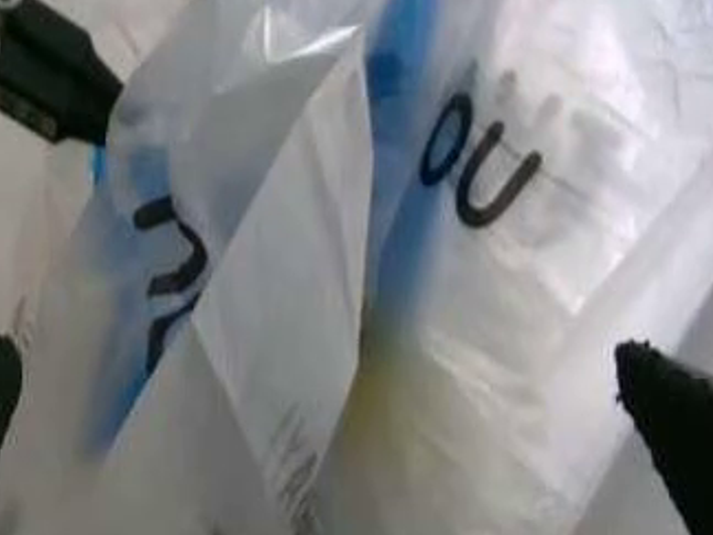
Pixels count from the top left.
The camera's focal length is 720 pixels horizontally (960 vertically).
Question: does pixel (x=709, y=487) sit closer to the lens than pixel (x=480, y=461) does
Answer: Yes.

Question: which is deeper pixel (x=678, y=454) or pixel (x=359, y=454)
Answer: Pixel (x=359, y=454).

Question: How much distance separates the camera from pixel (x=654, y=40)?
Answer: Approx. 25.8 cm.

